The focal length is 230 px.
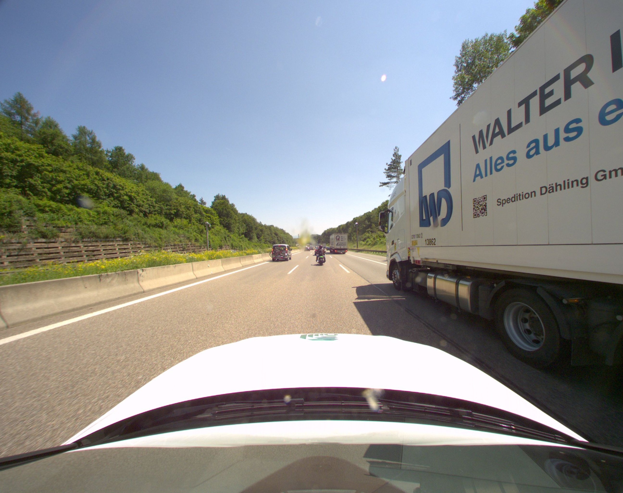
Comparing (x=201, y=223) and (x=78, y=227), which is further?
(x=201, y=223)

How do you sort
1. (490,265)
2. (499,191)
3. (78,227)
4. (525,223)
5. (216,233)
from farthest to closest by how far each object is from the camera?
(216,233)
(78,227)
(490,265)
(499,191)
(525,223)

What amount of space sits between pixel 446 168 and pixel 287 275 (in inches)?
379

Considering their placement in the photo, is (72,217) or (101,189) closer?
(72,217)

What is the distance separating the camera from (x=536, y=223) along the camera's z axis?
2.72 m

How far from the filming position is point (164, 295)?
783 centimetres

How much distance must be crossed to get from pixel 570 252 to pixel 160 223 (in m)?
54.4

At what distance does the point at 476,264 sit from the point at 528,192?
1424 millimetres

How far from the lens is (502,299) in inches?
139

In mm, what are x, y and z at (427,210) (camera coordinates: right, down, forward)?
(2632, -812, 5488)

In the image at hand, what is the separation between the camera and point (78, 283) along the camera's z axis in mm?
6147

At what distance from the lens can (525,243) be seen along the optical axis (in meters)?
2.88

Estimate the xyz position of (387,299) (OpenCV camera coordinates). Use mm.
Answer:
(2004, 1507, 6542)

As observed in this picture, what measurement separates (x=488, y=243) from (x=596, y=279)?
4.44 feet

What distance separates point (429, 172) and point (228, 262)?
14.3 meters

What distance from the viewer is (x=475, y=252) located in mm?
3807

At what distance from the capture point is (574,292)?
243 cm

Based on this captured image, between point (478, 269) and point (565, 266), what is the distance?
6.29ft

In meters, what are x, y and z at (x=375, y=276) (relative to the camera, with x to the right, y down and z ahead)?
(2.95, 1.53, 11.60)

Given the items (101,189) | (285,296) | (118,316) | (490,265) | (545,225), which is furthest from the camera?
(101,189)

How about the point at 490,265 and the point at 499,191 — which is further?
the point at 490,265

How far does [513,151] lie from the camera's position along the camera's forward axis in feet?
9.97

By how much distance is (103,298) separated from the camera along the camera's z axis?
263 inches
